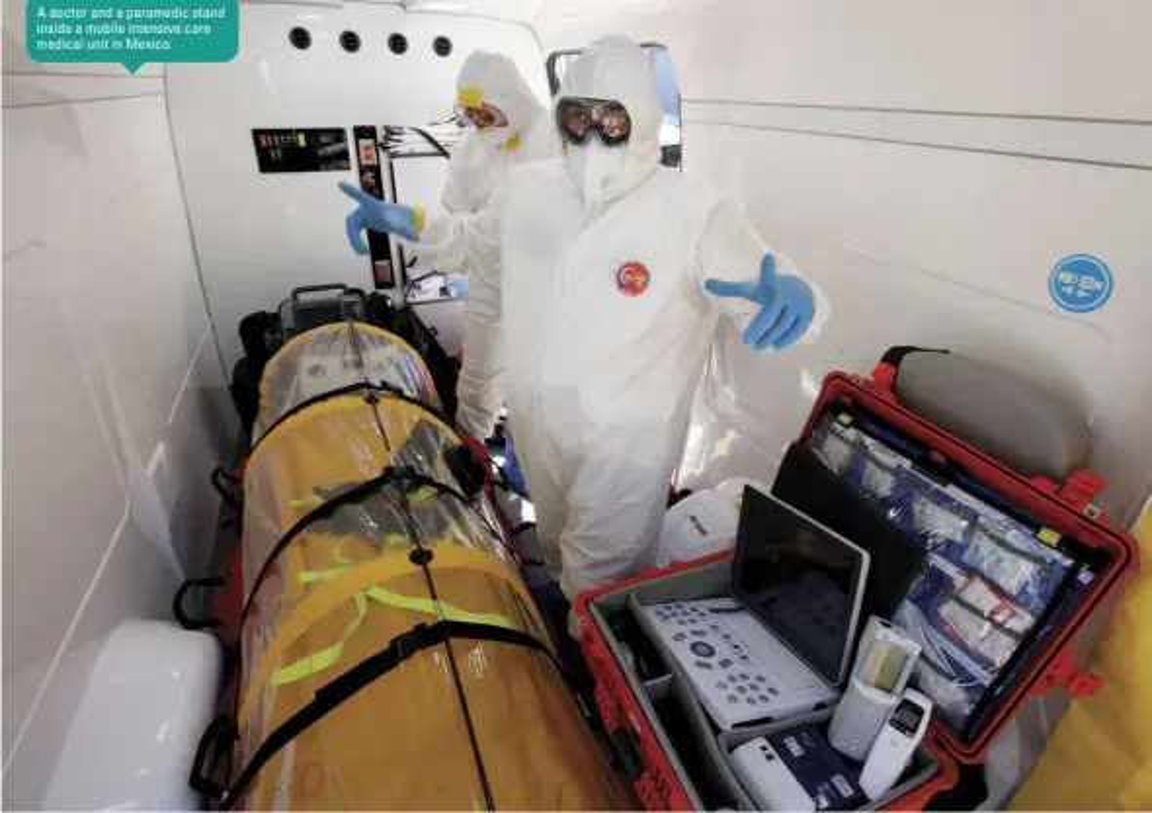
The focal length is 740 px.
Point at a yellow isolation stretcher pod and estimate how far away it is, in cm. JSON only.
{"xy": [381, 599], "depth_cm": 142.9}
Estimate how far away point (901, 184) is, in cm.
173.9
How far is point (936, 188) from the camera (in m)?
1.651
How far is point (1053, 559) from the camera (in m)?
1.239
